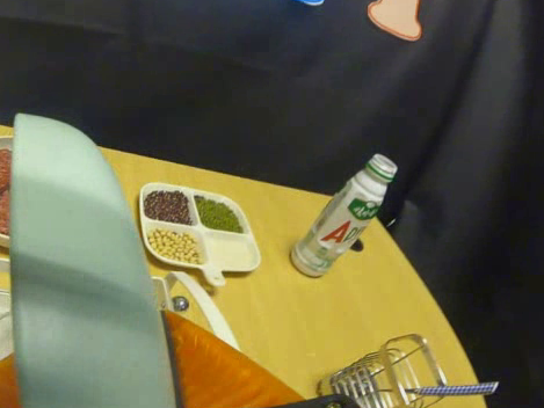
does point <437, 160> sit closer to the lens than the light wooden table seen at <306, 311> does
no
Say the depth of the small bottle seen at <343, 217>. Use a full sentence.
In this image, the depth of the small bottle seen at <343, 217> is roughly 49.5 centimeters.
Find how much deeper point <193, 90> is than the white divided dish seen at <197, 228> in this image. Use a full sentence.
Point <193, 90> is more remote from the camera than the white divided dish seen at <197, 228> by 20.2 centimeters.
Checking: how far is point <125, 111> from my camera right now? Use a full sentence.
The distance between the lens and point <125, 111> is 65.8 centimeters.
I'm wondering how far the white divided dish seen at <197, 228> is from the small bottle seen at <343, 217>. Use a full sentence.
A straight line from the small bottle seen at <343, 217> to the white divided dish seen at <197, 228> would be 19.2 centimeters long.
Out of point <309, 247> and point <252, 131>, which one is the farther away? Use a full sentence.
Measured from the camera, the farther of point <309, 247> and point <252, 131> is point <252, 131>.
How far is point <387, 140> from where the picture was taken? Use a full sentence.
The depth of point <387, 140> is 96.9 centimeters.
